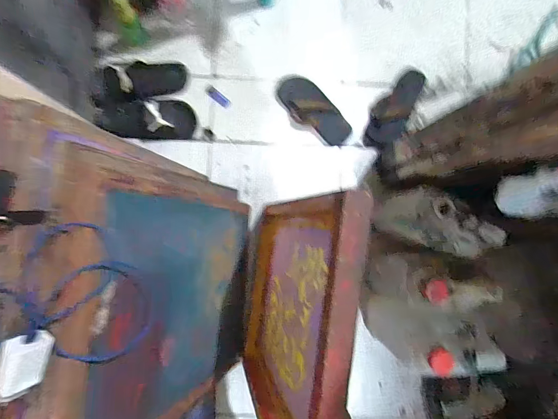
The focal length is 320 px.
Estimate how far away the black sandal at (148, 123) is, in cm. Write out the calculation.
Edge pixels: (95, 120), (198, 120)
Actual size ≈ 30.6 cm
Size in the image = 198 − 95 = 103 px
Depth = focal length × actual size / size in the image = 320 × 30.6 / 103 = 95.1 cm
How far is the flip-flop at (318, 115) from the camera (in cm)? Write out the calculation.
Edge pixels: (282, 78), (343, 145)
Actual size ≈ 27.6 cm
Size in the image = √((343 − 282)² + (145 − 78)²) = 91 px
Depth = focal length × actual size / size in the image = 320 × 27.6 / 91 = 97.1 cm
